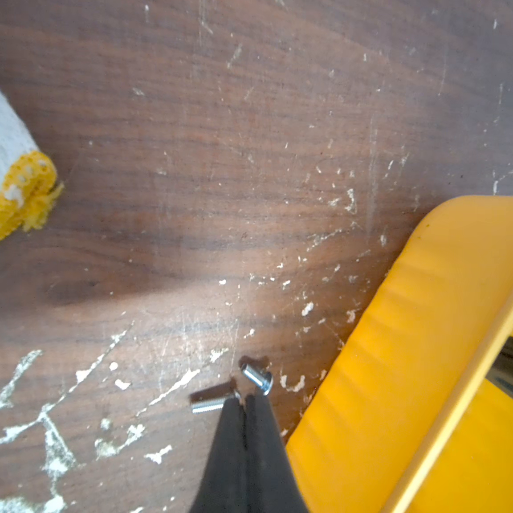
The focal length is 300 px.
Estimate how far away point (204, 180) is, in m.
0.120
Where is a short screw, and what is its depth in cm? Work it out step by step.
Position in the image: (260, 376)
Edges: (246, 362), (271, 387)
Span in the image = sqrt((271 - 246)**2 + (387 - 362)**2) = 35 px
Physical span ~ 1.7 cm
Distance = focal length * physical span / span in the image = 300 * 1.7 / 35 = 14.6 cm
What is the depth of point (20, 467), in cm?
11.8
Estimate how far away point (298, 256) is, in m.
0.146
